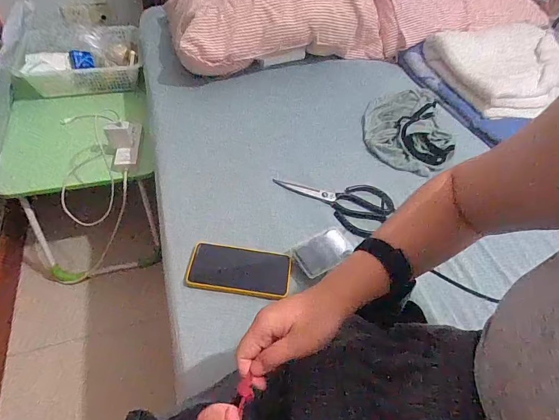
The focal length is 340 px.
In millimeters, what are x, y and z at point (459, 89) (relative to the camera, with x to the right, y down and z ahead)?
(497, -330, 940)

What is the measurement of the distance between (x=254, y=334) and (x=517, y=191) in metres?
0.30

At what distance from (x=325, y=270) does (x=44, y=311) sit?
883mm

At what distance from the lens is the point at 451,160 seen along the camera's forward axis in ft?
2.48

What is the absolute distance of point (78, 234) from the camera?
1.04 m

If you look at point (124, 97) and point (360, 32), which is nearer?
point (360, 32)

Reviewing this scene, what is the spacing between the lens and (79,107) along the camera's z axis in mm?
1108

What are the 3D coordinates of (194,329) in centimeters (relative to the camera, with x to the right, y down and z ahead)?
(-12.3, 17.3, 50.8)

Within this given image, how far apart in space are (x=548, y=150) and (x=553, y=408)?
0.22m

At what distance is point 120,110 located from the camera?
45.33 inches

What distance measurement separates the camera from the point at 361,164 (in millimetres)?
749

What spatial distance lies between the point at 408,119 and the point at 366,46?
1.197 feet

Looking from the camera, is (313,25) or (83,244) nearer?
(313,25)

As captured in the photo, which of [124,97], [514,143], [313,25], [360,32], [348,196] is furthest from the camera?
[124,97]

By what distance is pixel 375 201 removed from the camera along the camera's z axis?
2.202 ft

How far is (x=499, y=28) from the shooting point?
0.99 meters

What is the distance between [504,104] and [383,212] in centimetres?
47.7

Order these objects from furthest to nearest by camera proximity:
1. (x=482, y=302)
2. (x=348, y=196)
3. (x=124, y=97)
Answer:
(x=124, y=97) > (x=348, y=196) > (x=482, y=302)

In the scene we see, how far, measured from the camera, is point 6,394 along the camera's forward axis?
863 mm

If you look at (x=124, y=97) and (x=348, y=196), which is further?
(x=124, y=97)

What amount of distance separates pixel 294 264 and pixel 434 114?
527 millimetres

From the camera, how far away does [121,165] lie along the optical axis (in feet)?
2.90

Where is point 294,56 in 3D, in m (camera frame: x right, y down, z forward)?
(0.043, -0.429, 0.954)
